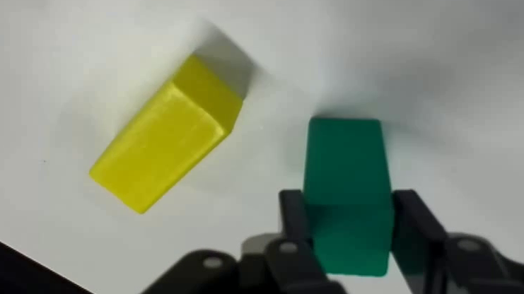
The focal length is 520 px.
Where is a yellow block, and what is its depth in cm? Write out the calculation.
Pixel: (162, 140)
Edges: (115, 195), (221, 82)
Apparent span = √((221 - 115)² + (195 - 82)²) = 155 px
Physical span ≈ 6.4 cm
Depth = focal length · physical span / apparent span = 520 · 6.4 / 155 = 21.5 cm
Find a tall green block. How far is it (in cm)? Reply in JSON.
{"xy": [345, 160], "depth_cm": 18.5}
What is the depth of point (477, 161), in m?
0.217
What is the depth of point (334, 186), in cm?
17.2
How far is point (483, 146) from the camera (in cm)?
21.3
